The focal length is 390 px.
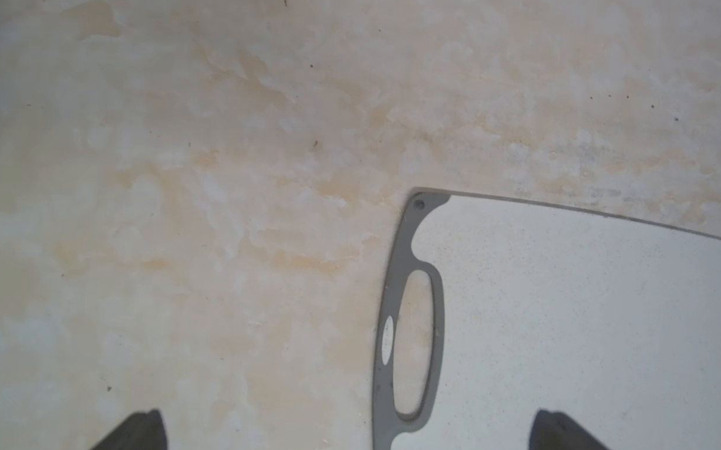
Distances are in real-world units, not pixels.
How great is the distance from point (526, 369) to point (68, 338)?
29.6 cm

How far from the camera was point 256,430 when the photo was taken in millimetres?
249

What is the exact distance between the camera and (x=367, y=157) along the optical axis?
0.278 m

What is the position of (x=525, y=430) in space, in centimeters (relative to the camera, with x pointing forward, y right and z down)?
(28.6, 10.9, 12.8)

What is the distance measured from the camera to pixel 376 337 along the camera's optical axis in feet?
0.884

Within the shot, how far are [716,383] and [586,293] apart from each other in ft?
0.383

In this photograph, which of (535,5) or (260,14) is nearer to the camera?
(260,14)

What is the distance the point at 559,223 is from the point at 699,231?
12.0cm

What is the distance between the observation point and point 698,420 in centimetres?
31.4

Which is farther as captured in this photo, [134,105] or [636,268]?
[636,268]

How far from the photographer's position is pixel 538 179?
0.998 ft

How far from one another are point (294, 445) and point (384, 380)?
6.7cm

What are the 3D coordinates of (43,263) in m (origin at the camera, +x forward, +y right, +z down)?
(0.229, -0.194, 0.022)

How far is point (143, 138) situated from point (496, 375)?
28.0cm

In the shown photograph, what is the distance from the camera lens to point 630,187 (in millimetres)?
320

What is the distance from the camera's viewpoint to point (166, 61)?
9.95 inches

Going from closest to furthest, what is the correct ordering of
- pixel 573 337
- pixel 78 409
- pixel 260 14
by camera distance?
pixel 78 409 → pixel 260 14 → pixel 573 337

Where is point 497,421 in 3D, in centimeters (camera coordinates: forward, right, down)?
(28.2, 9.0, 12.1)

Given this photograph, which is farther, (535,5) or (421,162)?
(535,5)

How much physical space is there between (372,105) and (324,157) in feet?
0.167

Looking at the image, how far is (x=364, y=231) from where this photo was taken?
273 mm

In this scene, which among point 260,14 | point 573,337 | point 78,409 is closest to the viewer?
point 78,409

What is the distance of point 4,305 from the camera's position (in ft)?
0.733
